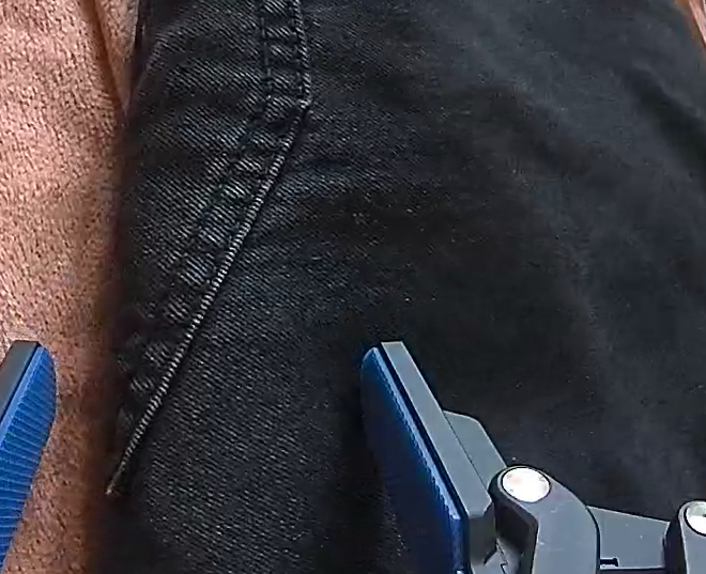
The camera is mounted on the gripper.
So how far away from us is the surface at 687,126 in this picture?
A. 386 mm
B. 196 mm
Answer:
B.
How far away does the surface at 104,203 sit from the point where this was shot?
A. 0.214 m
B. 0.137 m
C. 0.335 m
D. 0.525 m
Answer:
B.
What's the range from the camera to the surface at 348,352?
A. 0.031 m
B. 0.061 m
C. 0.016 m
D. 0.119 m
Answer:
D.
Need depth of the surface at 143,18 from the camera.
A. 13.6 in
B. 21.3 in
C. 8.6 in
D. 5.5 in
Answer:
D.
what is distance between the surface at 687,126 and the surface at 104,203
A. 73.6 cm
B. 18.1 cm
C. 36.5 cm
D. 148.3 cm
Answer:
B.
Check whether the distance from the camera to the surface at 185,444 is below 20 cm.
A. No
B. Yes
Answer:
B.
